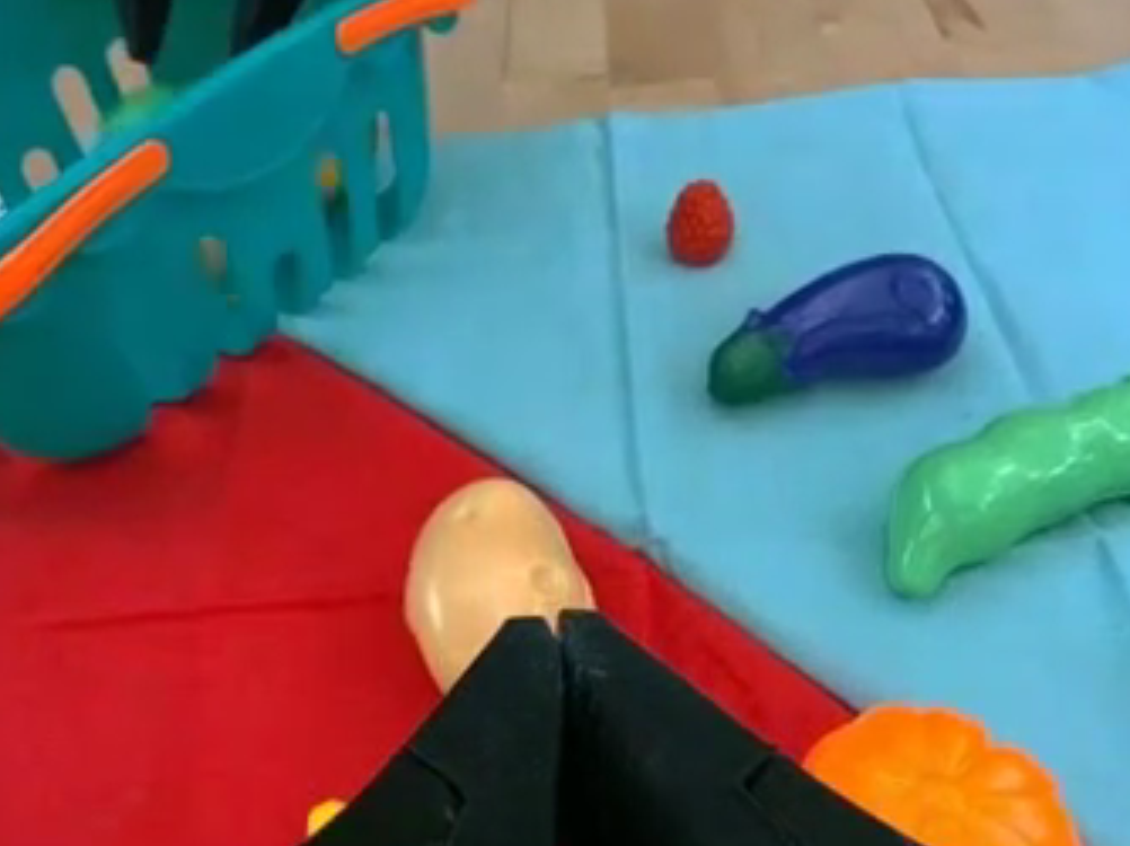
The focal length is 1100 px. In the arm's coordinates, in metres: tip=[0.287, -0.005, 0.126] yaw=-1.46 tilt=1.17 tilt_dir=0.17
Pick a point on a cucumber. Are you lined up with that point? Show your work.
Cucumber: at (1047, 472)
Spot straight below the gripper: below the picture
Gap right in the picture ≈ 0.117 m
Gap up in the picture ≈ 0.124 m
Picture right, in the arm's axes = (cos(yaw), sin(yaw)) = (cos(-1.46), sin(-1.46)) = (0.111, -0.994)
Picture up, in the arm's axes = (-sin(yaw), cos(yaw)) = (0.994, 0.111)
Move = gap right × picture right + gap up × picture up = 0.117 × (0.111, -0.994) + 0.124 × (0.994, 0.111) = (0.136, -0.103) m
New position = tip + move = (0.287, -0.005) + (0.136, -0.103) = (0.423, -0.108) m
Distance to move = √(0.136² + (-0.103)²) = 0.171 m
Lined up (within 0.02 m)? 0.171 ≥ 0.02, so no
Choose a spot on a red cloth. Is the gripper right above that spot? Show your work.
Red cloth: at (106, 658)
Spot straight below the gripper: below the picture
Gap right in the picture ≈ -0.119 m
Gap up in the picture ≈ 0.110 m
Picture right, in the arm's axes = (cos(yaw), sin(yaw)) = (cos(-1.46), sin(-1.46)) = (0.111, -0.994)
Picture up, in the arm's axes = (-sin(yaw), cos(yaw)) = (0.994, 0.111)
Move = gap right × picture right + gap up × picture up = -0.119 × (0.111, -0.994) + 0.110 × (0.994, 0.111) = (0.096, 0.130) m
New position = tip + move = (0.287, -0.005) + (0.096, 0.130) = (0.383, 0.125) m
Distance to move = √(0.096² + 0.130²) = 0.162 m
Lined up (within 0.02 m)? 0.162 ≥ 0.02, so no
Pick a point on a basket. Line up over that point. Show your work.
Basket: at (42, 201)
Spot straight below the gripper: below the picture
Gap right in the picture ≈ -0.115 m
Gap up in the picture ≈ 0.173 m
Picture right, in the arm's axes = (cos(yaw), sin(yaw)) = (cos(-1.46), sin(-1.46)) = (0.111, -0.994)
Picture up, in the arm's axes = (-sin(yaw), cos(yaw)) = (0.994, 0.111)
Move = gap right × picture right + gap up × picture up = -0.115 × (0.111, -0.994) + 0.173 × (0.994, 0.111) = (0.159, 0.134) m
New position = tip + move = (0.287, -0.005) + (0.159, 0.134) = (0.446, 0.129) m
Distance to move = √(0.159² + 0.134²) = 0.208 m
Lined up to begin with (within 0.02 m)? 0.208 ≥ 0.02, so no
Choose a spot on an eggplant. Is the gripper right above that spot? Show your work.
Eggplant: at (850, 326)
Spot straight below the gripper: below the picture
Gap right in the picture ≈ 0.087 m
Gap up in the picture ≈ 0.187 m
Picture right, in the arm's axes = (cos(yaw), sin(yaw)) = (cos(-1.46), sin(-1.46)) = (0.111, -0.994)
Picture up, in the arm's axes = (-sin(yaw), cos(yaw)) = (0.994, 0.111)
Move = gap right × picture right + gap up × picture up = 0.087 × (0.111, -0.994) + 0.187 × (0.994, 0.111) = (0.196, -0.066) m
New position = tip + move = (0.287, -0.005) + (0.196, -0.066) = (0.483, -0.071) m
Distance to move = √(0.196² + (-0.066)²) = 0.207 m
Lined up (within 0.02 m)? 0.207 ≥ 0.02, so no
